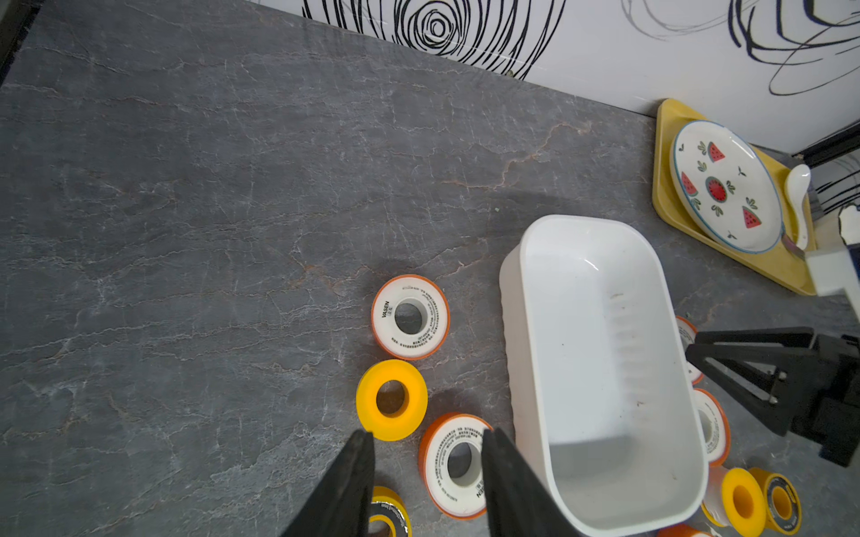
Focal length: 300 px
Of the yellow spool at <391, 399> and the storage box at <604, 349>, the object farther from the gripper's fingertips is the storage box.
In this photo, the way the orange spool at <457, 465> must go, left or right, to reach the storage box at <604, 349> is right.
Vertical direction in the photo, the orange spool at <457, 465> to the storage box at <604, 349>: up.
